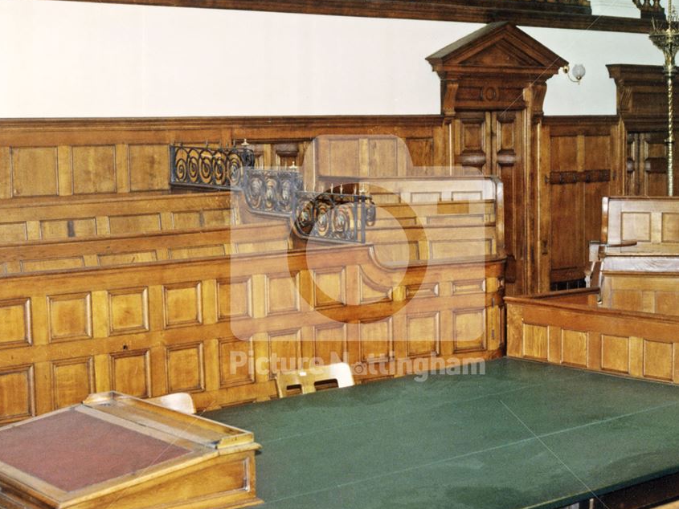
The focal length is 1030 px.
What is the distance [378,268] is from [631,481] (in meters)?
3.31

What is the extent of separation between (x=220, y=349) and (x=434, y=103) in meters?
5.44

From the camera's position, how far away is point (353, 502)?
9.16 ft

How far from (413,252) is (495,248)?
1.97ft

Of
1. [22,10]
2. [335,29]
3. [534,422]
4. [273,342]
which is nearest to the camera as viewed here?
[534,422]

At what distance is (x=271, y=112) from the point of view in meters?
9.31

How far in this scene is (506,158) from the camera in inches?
437

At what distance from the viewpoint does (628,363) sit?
4.43 metres

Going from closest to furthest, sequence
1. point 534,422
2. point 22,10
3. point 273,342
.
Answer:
point 534,422 < point 273,342 < point 22,10

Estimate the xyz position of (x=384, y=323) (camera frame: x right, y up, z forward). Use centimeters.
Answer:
(27, -42, 619)

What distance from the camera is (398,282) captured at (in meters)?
6.21

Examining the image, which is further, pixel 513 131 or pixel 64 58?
pixel 513 131

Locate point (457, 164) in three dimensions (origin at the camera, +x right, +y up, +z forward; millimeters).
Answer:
(1223, 927, 10601)

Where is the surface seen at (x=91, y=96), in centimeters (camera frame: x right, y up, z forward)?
(-202, 128, 837)

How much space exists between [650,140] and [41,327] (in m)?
9.14

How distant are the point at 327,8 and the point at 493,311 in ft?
13.6

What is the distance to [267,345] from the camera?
228 inches

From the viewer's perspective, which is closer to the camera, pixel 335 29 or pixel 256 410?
pixel 256 410

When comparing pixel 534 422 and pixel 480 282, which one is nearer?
pixel 534 422

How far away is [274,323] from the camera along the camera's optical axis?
19.0 ft

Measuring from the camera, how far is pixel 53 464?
2.75 metres

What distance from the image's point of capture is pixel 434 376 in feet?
14.0

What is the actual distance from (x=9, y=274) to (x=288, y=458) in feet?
7.82
